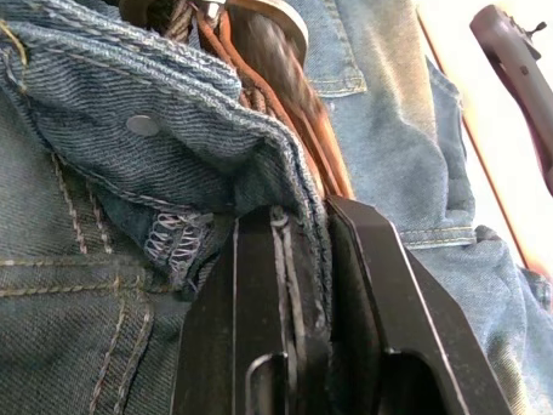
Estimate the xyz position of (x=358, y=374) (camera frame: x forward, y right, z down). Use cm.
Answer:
(6.6, 1.1, 2.3)

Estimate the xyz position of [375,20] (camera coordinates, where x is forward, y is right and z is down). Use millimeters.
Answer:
(294, 59, -112)

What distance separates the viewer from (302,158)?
0.271 ft

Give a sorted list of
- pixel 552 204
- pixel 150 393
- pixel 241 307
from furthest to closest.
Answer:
pixel 552 204
pixel 150 393
pixel 241 307

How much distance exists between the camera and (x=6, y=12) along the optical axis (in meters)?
0.079

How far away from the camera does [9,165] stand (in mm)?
101

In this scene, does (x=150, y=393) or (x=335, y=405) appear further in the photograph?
(x=150, y=393)

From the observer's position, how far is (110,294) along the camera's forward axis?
0.332ft

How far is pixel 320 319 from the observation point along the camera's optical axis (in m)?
0.068

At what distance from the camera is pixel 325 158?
9.6cm

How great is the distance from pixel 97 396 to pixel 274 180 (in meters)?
0.051

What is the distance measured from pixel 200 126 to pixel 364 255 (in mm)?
36

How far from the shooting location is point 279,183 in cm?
8.5

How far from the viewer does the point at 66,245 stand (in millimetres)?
102

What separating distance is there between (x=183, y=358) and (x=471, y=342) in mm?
37

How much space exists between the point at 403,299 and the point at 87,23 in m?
0.065

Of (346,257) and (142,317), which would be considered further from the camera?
(142,317)

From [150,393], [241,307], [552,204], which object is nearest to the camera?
[241,307]

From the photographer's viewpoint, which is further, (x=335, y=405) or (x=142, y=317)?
(x=142, y=317)

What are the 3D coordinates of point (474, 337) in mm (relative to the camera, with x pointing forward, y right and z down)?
(63, 26, 17)

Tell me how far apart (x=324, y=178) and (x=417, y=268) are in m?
0.029

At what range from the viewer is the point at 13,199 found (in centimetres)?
9.9
